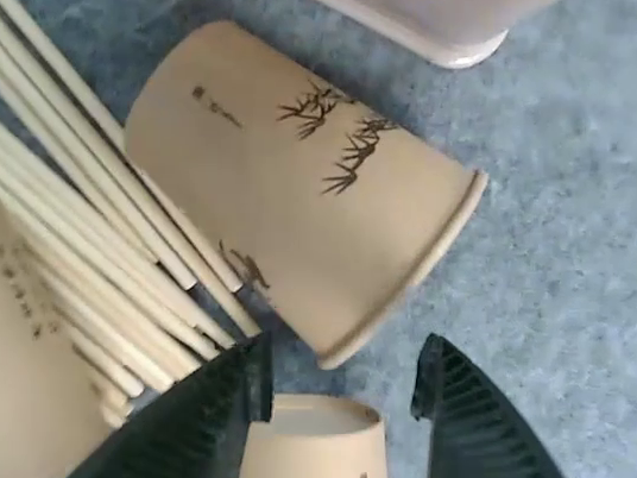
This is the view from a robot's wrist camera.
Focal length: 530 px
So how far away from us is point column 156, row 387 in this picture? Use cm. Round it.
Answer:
That's 20 centimetres.
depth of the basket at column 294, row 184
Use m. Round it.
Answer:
The camera is 0.14 metres from the basket at column 294, row 184.
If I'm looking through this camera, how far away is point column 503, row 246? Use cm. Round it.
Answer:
I'd say 20 centimetres.
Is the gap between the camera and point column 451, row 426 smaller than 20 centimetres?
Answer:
yes
